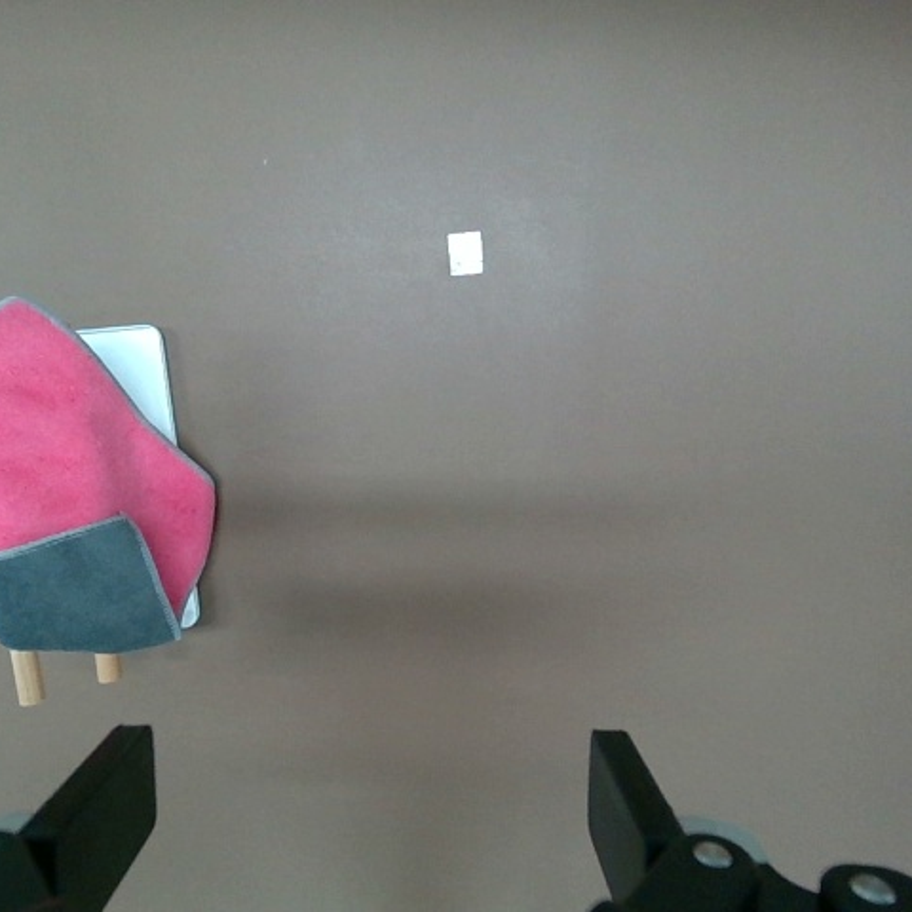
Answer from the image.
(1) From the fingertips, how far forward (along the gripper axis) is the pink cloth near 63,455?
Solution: 30.7cm
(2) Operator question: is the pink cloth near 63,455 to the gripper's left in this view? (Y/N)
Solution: Y
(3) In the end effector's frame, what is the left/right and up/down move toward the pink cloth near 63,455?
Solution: left by 21.9cm and up by 4.1cm
